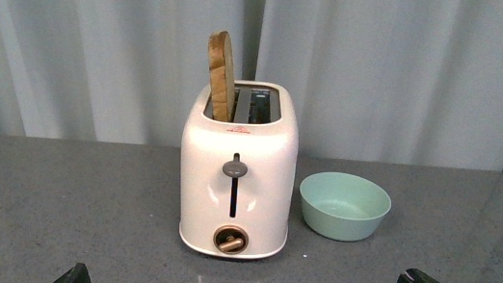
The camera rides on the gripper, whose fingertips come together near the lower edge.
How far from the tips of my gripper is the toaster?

Around 277 mm

